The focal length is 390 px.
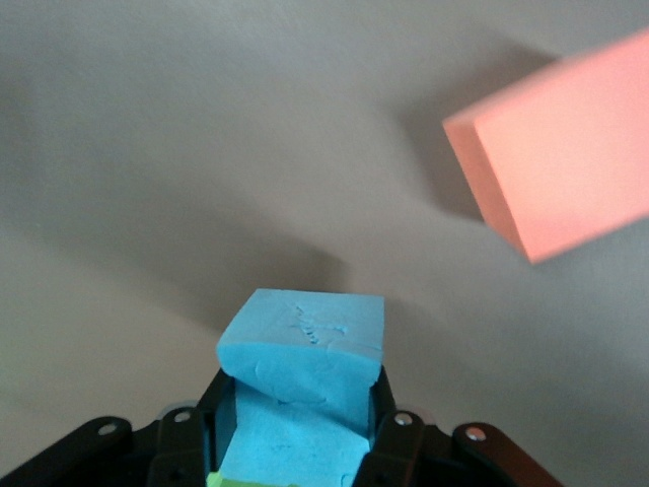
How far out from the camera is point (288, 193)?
214mm

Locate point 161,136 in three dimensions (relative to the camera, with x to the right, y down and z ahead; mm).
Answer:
(-90, -61, 212)

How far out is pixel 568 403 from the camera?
0.775 feet

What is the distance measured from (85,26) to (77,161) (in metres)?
0.070

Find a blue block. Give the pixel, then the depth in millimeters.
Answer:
(304, 350), 133 millimeters

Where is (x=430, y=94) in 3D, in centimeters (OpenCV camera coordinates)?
(5.0, -7.5, 19.2)

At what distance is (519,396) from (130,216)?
257mm

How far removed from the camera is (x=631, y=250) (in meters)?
0.204

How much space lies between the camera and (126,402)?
272mm

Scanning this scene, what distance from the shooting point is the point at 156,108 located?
20.8 centimetres

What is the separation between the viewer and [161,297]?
0.243 meters

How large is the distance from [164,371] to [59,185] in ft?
0.436

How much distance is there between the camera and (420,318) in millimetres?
229

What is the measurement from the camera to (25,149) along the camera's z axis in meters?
0.223

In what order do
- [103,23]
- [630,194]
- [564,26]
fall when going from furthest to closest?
[103,23], [564,26], [630,194]

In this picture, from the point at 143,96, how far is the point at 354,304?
0.155m

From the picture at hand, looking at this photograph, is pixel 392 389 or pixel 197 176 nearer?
pixel 197 176

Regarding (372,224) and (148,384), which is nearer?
(372,224)
